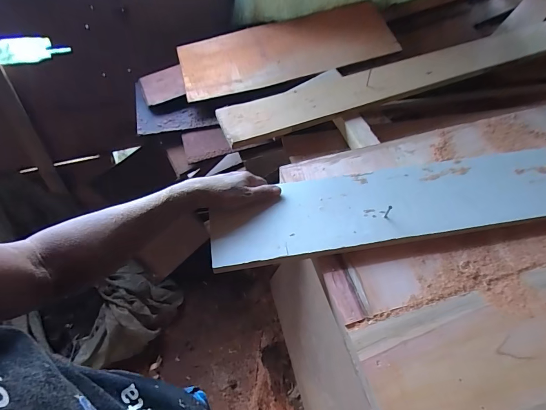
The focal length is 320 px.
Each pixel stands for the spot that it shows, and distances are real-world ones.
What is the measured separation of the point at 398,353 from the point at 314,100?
54.4 centimetres

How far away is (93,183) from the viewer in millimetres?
1139

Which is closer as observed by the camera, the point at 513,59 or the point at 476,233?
the point at 476,233

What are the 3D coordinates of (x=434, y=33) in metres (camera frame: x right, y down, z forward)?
(0.492, -0.521, 0.974)

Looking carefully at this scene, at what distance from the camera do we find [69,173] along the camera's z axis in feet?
3.581

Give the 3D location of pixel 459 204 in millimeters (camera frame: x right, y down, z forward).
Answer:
(295, -1, 507)

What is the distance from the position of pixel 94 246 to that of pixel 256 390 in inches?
40.03

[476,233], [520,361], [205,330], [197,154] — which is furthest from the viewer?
[205,330]

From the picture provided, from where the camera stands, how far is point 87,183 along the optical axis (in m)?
1.134

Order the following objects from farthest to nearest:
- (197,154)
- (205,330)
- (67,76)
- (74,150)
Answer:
1. (205,330)
2. (74,150)
3. (67,76)
4. (197,154)

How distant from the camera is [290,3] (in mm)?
885

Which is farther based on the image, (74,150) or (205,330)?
(205,330)

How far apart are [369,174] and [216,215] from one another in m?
0.266

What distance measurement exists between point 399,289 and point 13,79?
41.78 inches

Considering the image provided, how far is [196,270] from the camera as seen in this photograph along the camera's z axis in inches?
49.84

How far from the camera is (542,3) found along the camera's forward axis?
97.9 centimetres

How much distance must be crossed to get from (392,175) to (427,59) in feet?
1.528

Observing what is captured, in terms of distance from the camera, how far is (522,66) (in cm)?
83.9

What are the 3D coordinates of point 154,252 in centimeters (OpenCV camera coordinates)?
(-42.6, 17.3, 116.2)

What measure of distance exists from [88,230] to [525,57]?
3.515 feet

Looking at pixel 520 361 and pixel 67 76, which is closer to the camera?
pixel 520 361

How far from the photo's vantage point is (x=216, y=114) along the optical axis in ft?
2.361

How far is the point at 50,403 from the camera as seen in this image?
0.209m
